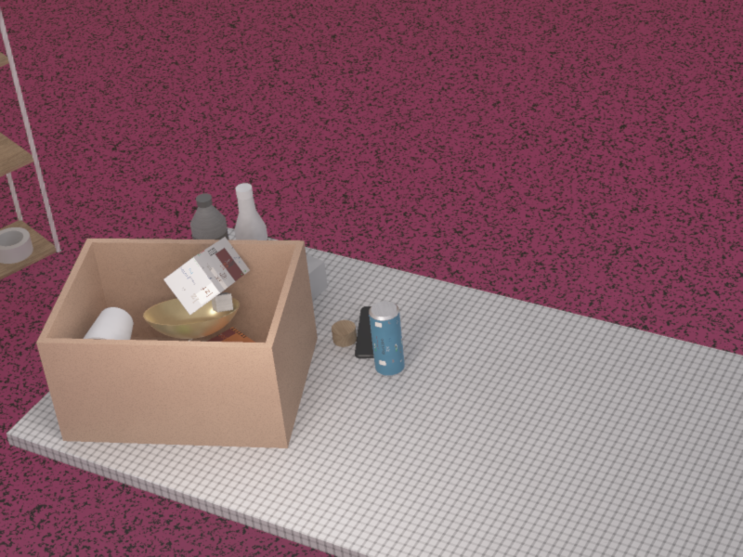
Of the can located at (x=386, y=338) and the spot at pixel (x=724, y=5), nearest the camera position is the can located at (x=386, y=338).
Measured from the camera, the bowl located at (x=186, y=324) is 9.0 feet away.
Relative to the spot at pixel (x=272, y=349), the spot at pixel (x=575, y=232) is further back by 5.9 feet.
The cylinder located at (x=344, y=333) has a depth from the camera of 9.6 feet.
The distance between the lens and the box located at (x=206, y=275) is 8.8 feet.
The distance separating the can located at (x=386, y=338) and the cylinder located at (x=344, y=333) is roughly 0.5 feet.
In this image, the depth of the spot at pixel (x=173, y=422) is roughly 9.0 feet.
